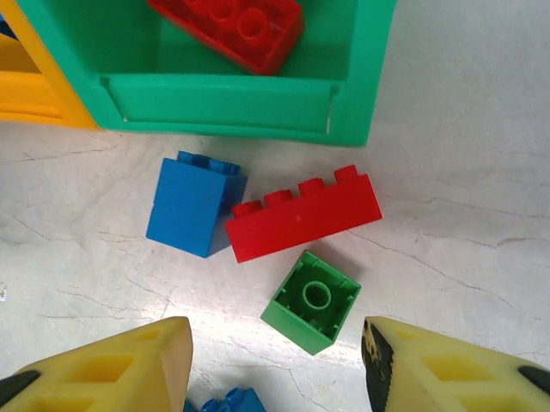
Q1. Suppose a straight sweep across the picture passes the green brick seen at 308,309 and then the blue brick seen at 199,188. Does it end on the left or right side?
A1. left

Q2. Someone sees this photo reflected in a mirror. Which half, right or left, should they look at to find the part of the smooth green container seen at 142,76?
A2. right

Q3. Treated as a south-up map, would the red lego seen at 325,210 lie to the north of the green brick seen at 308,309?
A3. no

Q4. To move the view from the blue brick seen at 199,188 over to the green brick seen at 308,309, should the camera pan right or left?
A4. right

